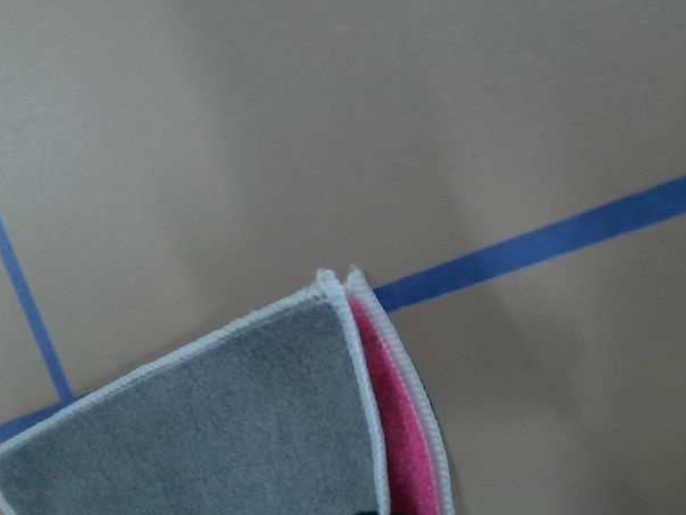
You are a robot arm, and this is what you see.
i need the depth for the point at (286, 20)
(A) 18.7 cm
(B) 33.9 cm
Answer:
(A)
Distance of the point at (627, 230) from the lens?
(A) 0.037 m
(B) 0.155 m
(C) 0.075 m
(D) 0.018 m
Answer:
(B)
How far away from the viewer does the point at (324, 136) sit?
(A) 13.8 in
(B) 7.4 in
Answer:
(B)
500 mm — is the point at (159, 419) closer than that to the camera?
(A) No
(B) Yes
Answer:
(B)
